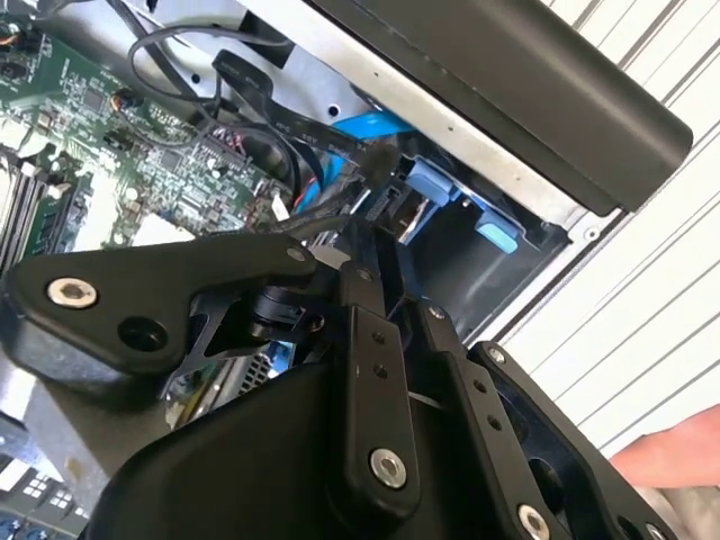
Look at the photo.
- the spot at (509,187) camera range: 5.8 in
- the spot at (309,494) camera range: 2.6 in
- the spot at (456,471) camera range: 3.2 in
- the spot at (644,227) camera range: 12.2 in
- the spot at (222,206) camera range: 12.6 in
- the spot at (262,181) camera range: 12.2 in
